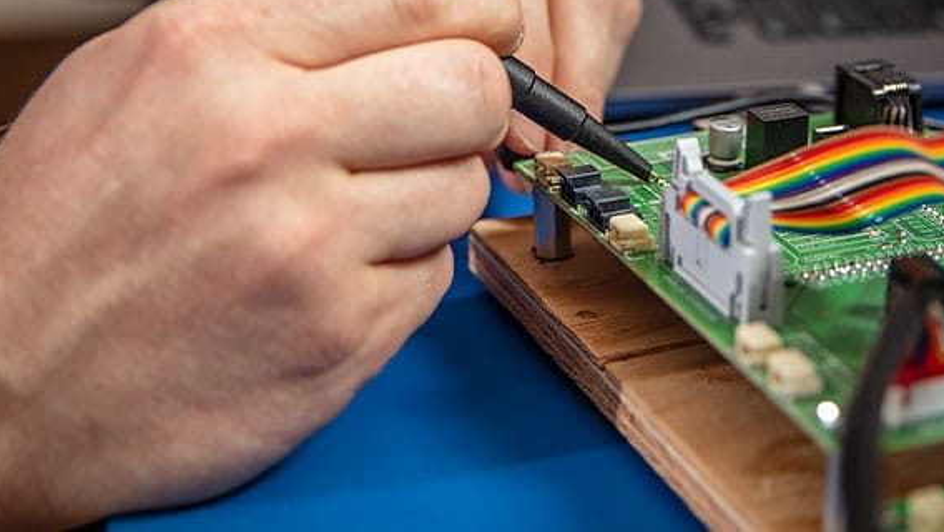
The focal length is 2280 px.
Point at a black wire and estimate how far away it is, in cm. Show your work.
Location: (871, 409)
Opposite edges: (846, 527), (906, 290)
Size in pixels = √((906 - 846)² + (527 - 290)²) = 244 px
Physical size ≈ 5.4 cm
Depth = focal length × physical size / size in pixels = 2280 × 5.4 / 244 = 50.5 cm
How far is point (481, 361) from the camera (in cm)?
61.8
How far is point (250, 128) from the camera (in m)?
0.535
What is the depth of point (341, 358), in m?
0.556
